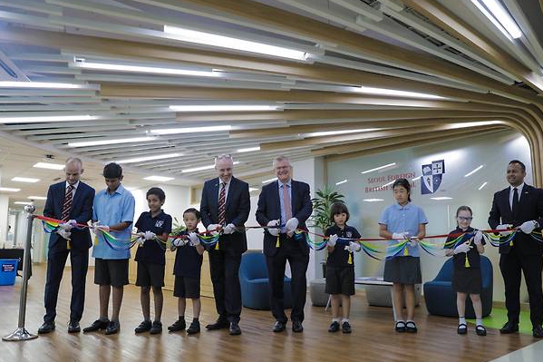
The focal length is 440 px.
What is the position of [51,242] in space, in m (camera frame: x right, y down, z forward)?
(-2.04, 0.57, 4.10)

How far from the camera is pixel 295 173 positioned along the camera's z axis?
10.3m

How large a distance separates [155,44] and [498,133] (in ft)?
18.6

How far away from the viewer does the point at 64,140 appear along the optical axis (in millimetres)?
8572

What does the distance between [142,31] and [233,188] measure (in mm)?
1658

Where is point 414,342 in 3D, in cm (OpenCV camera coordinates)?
(126, 142, 382)

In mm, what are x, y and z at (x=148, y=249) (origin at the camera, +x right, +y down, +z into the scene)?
(-1156, 638, 4130)

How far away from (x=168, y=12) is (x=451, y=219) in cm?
571

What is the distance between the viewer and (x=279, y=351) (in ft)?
11.1

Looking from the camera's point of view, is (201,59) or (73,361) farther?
(201,59)

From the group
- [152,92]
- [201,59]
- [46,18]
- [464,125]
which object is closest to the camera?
[46,18]

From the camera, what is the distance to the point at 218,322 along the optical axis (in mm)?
4273

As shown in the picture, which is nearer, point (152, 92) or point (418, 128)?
point (152, 92)

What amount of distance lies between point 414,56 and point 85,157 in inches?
302

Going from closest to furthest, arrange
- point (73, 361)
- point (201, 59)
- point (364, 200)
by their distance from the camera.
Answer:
point (73, 361)
point (201, 59)
point (364, 200)

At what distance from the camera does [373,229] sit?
8.72 m

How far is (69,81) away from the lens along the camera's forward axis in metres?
5.45

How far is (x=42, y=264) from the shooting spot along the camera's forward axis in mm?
21027

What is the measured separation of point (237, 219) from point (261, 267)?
110 inches

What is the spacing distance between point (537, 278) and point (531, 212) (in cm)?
62

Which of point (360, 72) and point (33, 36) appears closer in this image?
point (33, 36)

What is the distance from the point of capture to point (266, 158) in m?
10.1

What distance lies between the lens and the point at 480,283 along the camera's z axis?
13.9 feet
